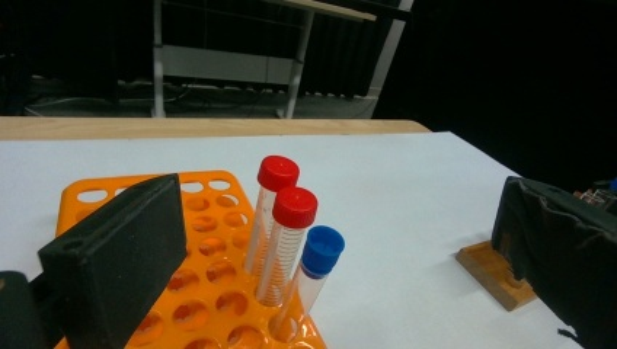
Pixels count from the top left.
[request] Relative to the blue cap at (325, 245), how far left/right, up/down and forward/back is the red cap at (294, 210), using the camera's directions? I need it in mm. Positive means right and down and forward. Return JSON.
[reply] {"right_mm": -13, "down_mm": -13, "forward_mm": 14}
[request] Would the blue cap at (325, 245) be narrow enough to fit between fingers spread 30 millimeters apart? Return JSON.
[reply] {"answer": true}
[request] is a 37 millimeters opening between the fingers too small for the red cap at (294, 210)? Return JSON.
[reply] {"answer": false}
